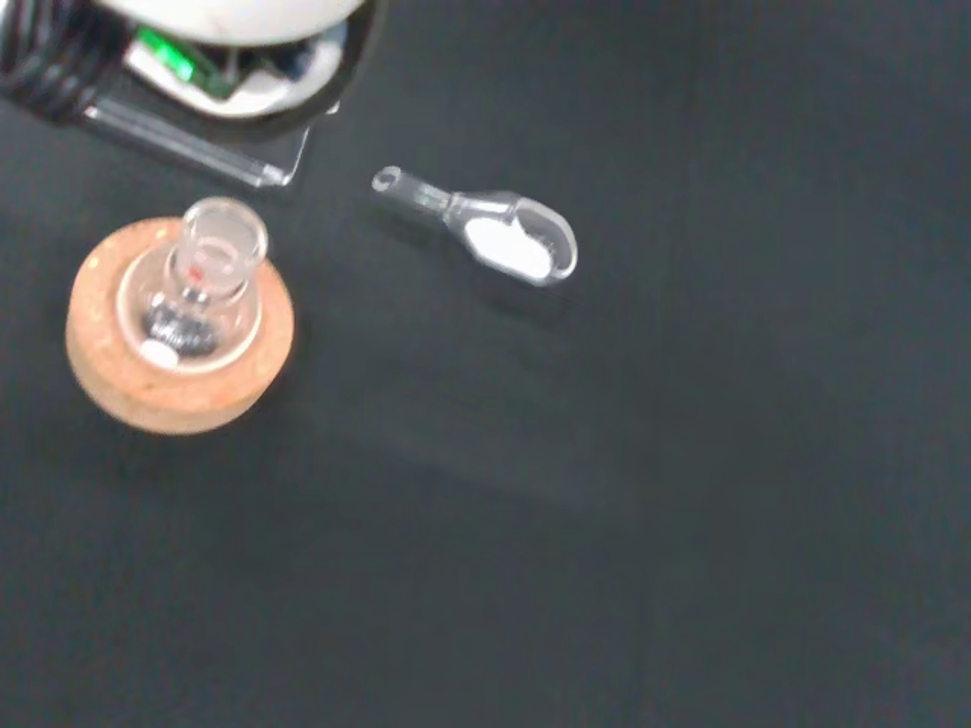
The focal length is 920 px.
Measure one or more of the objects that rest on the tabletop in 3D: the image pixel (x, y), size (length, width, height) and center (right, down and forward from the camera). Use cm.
1. clear glass weighing scoop: [190, 304], [4.8, 3.8, 8.8], [-10.5, -2.0, 33.0] cm
2. clear glass weighing scoop: [512, 234], [10.4, 3.0, 2.3], [-0.2, -6.8, 44.5] cm

